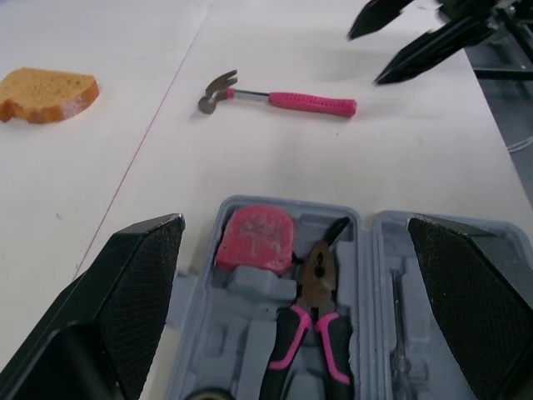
Find the true width of the pink tape measure. Give it in meters. A rough figure will do.
0.06 m
